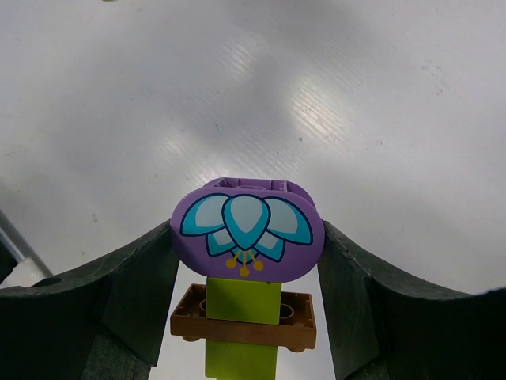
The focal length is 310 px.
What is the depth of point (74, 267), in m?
0.323
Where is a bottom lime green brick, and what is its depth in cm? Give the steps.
Location: (231, 360)
Opposite edges: (205, 360), (276, 360)
Apparent span = 276 - 205 = 71 px
Physical span ~ 3.2 cm
Depth = focal length * physical span / apparent span = 310 * 3.2 / 71 = 14.0 cm
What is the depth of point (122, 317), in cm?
8.5
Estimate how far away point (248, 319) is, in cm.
13.2
